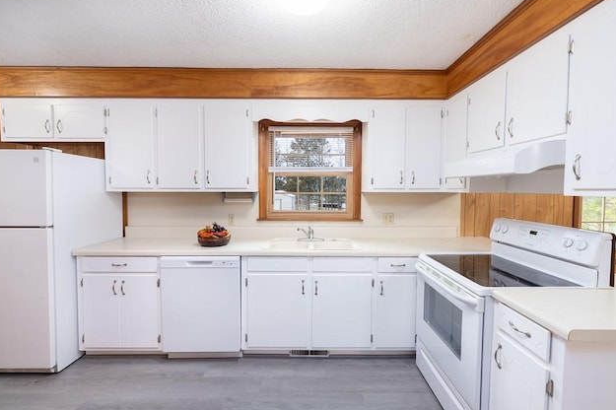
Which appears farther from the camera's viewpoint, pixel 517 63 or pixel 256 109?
pixel 256 109

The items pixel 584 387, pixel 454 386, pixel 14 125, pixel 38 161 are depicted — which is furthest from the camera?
pixel 14 125

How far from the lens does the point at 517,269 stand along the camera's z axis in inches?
70.9

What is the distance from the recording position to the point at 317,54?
2297mm

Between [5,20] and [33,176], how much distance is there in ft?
3.24

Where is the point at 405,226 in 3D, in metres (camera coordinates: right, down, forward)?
(0.97, 0.21, 2.95)

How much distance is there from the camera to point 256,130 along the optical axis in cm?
277

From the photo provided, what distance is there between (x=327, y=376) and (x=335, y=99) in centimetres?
224

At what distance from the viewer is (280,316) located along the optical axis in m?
2.32

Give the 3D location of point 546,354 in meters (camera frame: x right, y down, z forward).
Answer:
(0.90, 0.56, 1.12)

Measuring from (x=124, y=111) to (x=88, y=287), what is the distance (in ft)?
4.86

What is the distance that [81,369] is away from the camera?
87.6 inches

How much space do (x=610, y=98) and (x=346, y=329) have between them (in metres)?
2.03

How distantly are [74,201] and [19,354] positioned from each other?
44.6 inches

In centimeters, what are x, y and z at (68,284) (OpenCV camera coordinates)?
(-181, 60, 222)

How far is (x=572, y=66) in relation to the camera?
54.6 inches

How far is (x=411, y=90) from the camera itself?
260 centimetres

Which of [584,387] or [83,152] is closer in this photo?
[584,387]

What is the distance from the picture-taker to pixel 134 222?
2.92m

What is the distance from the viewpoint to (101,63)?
2.46m

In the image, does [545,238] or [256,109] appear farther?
[256,109]

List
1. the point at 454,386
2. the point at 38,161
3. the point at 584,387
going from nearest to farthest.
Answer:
the point at 584,387, the point at 454,386, the point at 38,161

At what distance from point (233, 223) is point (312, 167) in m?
0.97
